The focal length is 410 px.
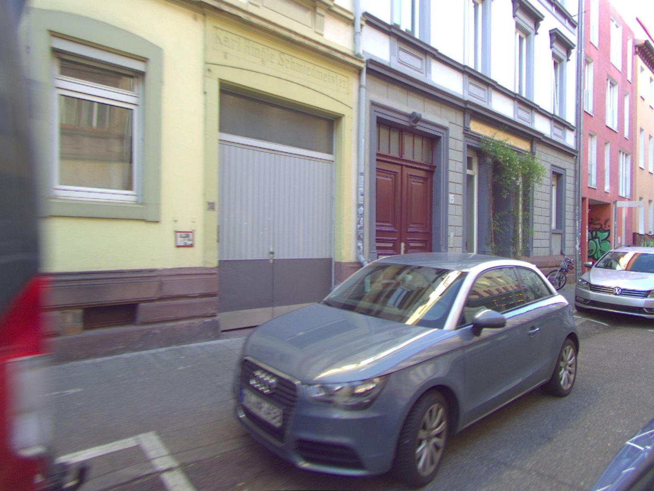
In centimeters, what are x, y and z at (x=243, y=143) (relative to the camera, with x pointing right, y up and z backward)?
(-128, 149, -609)

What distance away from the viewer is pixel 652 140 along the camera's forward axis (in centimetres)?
2216

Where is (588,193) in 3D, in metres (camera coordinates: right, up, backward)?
(9.96, 1.90, -15.83)

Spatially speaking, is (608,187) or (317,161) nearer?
(317,161)

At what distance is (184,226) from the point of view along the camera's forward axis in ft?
17.5

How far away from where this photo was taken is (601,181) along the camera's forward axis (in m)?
16.9

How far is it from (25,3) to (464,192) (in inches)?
385

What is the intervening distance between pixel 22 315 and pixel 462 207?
8.74 meters

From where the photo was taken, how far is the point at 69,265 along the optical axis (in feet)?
14.6

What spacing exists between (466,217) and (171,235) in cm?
832

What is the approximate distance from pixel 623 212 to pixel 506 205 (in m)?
11.0

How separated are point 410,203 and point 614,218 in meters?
14.1

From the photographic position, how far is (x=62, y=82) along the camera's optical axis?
3.36ft

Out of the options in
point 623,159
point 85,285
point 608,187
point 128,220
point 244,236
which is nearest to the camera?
point 85,285

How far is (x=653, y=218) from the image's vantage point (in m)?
22.9

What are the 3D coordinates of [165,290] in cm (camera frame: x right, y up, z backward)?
(-203, -54, -504)

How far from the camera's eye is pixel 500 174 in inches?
429

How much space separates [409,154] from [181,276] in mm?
5638

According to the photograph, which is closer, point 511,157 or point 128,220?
point 128,220

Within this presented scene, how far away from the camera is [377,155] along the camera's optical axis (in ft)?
26.3

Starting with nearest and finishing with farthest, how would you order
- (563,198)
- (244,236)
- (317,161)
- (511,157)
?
(244,236), (317,161), (511,157), (563,198)

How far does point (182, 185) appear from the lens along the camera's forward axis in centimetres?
532

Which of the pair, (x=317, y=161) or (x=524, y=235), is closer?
(x=317, y=161)
